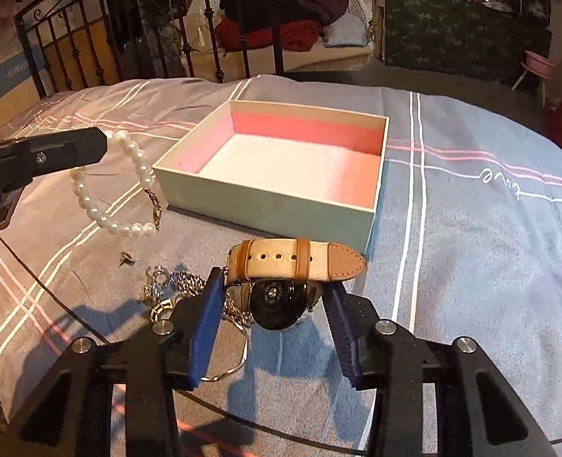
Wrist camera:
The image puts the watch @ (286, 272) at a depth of 103 mm.
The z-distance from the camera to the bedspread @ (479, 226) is 219 mm.
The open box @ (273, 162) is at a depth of 310 mm.
